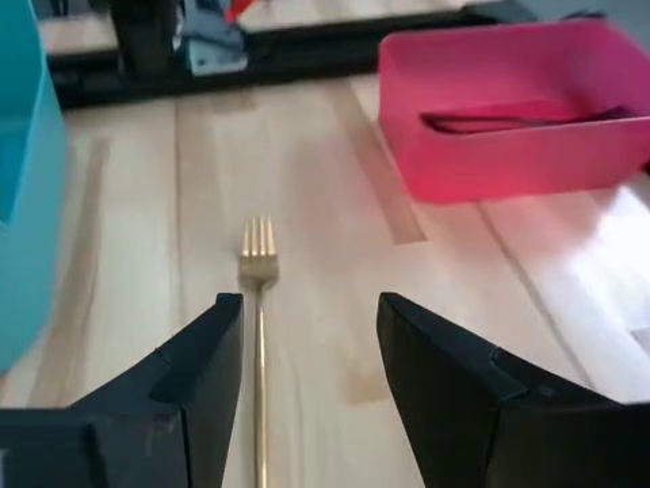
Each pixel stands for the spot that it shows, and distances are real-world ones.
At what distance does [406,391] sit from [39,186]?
0.828 ft

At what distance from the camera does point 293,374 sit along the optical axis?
0.24 metres

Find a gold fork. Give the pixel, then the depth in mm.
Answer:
(257,305), 263 mm

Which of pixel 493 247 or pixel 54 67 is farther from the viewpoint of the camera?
pixel 54 67

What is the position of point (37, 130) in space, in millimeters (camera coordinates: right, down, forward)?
(-179, -71, 254)

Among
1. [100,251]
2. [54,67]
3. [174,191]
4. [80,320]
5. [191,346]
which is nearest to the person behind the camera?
[191,346]

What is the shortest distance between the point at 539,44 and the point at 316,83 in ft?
0.62

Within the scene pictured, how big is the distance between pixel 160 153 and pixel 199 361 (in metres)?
0.31

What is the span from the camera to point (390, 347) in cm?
10.2

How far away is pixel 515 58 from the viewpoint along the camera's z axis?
1.251 feet

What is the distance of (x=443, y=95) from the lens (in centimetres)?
39.3

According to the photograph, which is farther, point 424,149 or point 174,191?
point 174,191

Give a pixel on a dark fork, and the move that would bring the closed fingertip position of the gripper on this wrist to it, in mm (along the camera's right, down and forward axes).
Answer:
(512, 119), offset (160, -123, 281)

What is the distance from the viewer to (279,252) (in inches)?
11.40

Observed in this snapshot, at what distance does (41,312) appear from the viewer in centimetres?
23.7

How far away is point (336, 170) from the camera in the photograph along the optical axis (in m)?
0.34

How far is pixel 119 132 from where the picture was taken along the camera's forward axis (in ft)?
1.18

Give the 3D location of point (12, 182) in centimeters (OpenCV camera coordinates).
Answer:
(-24.0, -4.8, 31.3)

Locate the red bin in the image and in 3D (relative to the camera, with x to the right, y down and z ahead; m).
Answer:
(526, 82), at (0.174, -0.141, 0.400)

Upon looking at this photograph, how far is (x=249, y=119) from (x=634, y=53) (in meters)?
0.29
